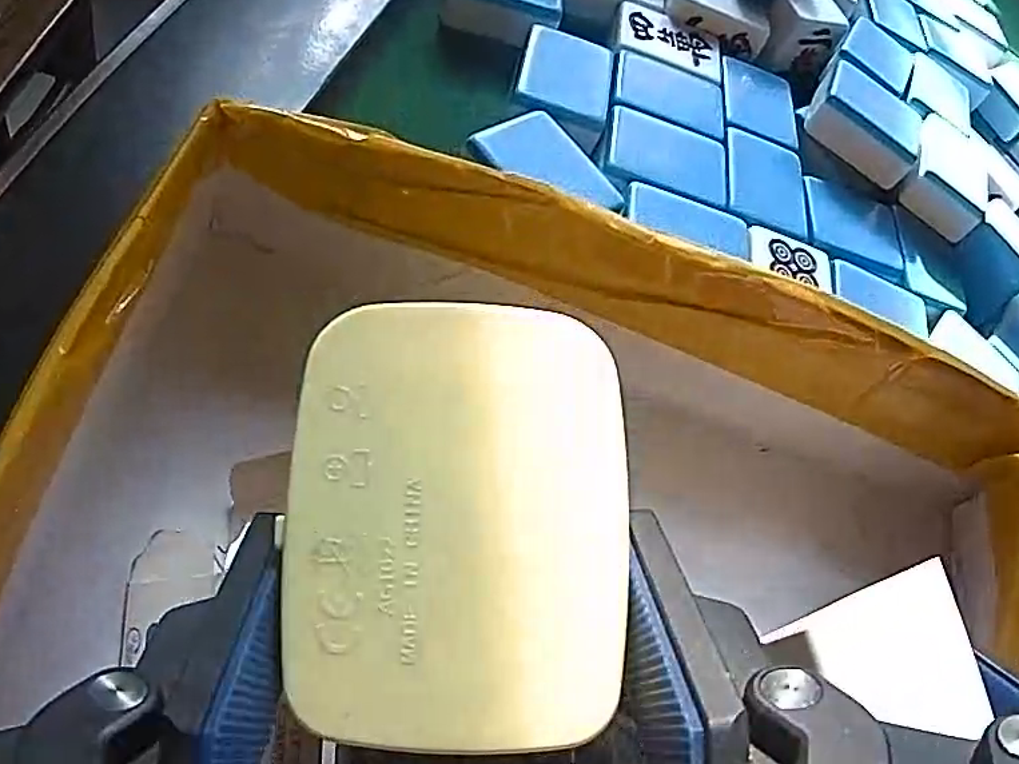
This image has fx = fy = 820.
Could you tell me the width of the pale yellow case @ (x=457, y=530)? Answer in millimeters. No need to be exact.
45 millimeters
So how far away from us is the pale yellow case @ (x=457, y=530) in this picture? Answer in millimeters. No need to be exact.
104 millimeters
